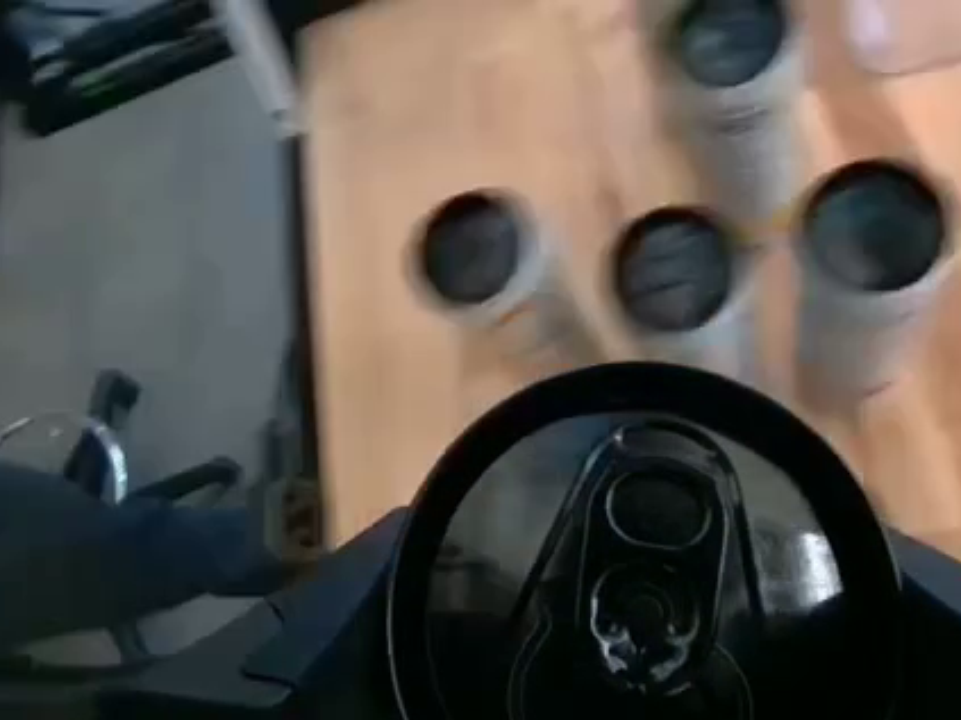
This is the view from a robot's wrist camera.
Determine whether the white can at (871, 225) is within 8.5 centimeters of the end-effector fingertips. no
